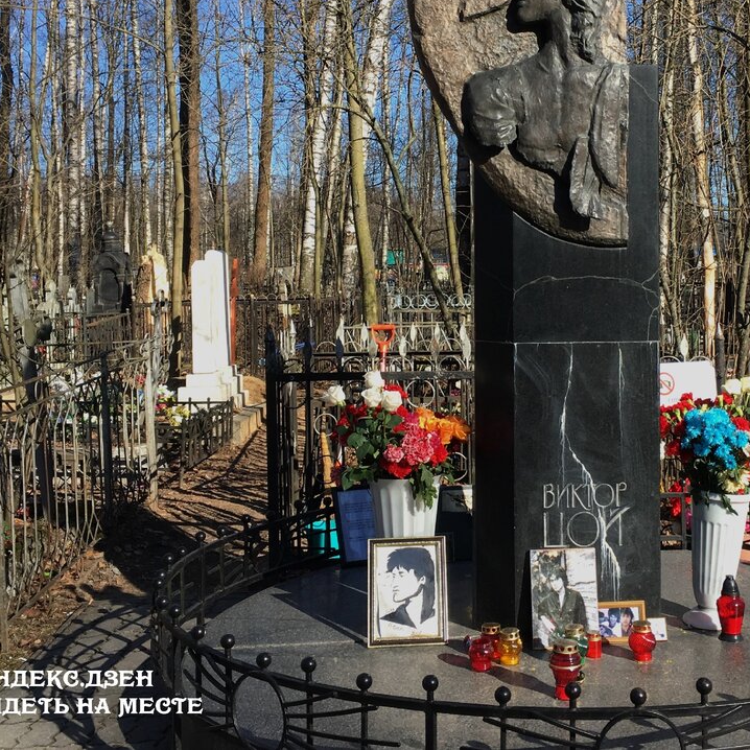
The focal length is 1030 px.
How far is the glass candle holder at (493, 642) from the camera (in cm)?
413.7
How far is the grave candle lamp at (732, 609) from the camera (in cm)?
439.8
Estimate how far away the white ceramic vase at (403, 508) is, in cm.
526.6
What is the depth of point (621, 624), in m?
4.41
